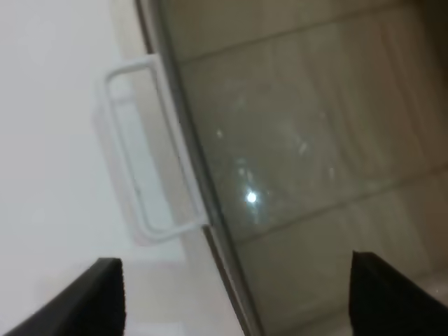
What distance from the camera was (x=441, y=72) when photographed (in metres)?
0.298

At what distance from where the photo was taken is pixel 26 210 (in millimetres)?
263

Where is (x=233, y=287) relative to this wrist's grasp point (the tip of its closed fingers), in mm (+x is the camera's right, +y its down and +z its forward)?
(2, 43, 149)

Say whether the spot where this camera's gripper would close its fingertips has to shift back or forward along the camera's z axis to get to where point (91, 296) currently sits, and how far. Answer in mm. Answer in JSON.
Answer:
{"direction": "back", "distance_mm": 25}

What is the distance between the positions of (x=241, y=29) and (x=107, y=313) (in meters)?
0.226

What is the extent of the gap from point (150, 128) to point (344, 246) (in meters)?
0.149

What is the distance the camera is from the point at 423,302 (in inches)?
3.48

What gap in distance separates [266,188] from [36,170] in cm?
14.6

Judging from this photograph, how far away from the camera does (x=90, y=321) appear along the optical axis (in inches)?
3.69

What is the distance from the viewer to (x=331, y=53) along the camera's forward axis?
290 millimetres

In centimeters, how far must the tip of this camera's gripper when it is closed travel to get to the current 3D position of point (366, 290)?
3.4

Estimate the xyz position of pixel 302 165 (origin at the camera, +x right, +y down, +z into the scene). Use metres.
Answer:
(0.053, -0.004, 0.280)

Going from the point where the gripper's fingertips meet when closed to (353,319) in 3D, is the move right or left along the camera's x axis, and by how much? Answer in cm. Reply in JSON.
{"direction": "right", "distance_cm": 3.1}

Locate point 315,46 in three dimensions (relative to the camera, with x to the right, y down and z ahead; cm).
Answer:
(6.3, -8.5, 29.0)

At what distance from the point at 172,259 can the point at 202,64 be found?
128 mm

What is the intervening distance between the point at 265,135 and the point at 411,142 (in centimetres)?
10.1

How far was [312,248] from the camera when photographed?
0.275 m

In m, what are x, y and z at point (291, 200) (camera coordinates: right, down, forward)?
(0.045, 0.019, 0.277)

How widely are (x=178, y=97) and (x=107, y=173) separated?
0.067 metres

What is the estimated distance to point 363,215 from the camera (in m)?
0.280

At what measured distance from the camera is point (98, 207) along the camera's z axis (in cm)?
26.8

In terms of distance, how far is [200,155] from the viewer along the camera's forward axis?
0.274 m
